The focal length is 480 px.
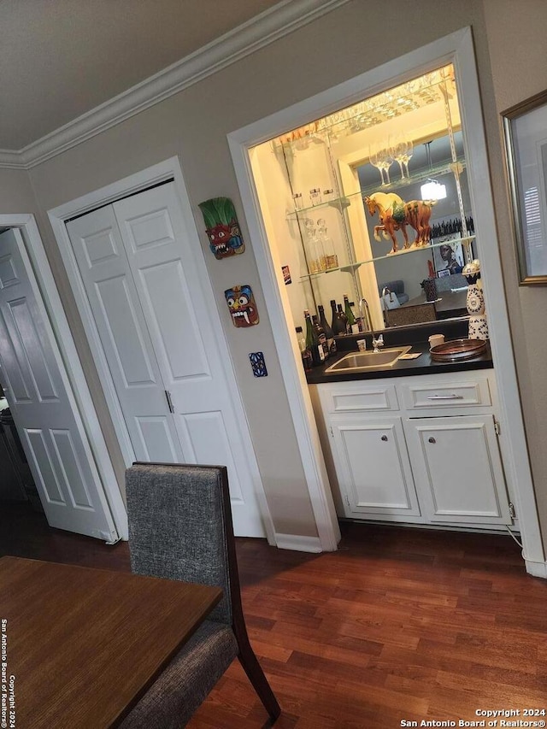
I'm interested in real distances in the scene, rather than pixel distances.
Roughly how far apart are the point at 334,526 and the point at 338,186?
74.9 inches

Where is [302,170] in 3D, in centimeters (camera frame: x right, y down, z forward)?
(17, -116, 286)

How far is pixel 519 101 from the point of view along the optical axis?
1568 millimetres

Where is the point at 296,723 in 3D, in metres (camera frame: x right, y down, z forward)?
(0.07, 1.19, 1.59)

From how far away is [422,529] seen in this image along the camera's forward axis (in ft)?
8.10

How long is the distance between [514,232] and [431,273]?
40.1 inches

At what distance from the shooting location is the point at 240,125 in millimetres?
2107

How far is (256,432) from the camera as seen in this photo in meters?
2.51

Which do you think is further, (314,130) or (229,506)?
(314,130)

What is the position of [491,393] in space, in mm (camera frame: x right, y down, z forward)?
(936, 125, 2066)

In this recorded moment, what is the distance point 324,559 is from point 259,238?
5.27 ft

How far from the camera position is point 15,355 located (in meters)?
3.11

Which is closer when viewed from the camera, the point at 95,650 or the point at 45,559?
the point at 95,650

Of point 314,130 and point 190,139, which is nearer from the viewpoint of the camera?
point 190,139

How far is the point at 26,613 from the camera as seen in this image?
1.28 metres

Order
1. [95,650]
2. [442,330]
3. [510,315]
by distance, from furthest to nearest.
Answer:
[442,330] → [510,315] → [95,650]

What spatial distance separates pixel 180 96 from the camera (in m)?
2.20

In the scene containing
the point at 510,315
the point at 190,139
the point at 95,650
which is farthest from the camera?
the point at 190,139

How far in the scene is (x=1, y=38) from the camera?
1.68m

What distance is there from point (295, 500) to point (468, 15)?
215 centimetres

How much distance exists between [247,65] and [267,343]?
1.20 m

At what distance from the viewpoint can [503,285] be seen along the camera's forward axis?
178 centimetres

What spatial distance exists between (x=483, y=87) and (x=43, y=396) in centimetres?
286
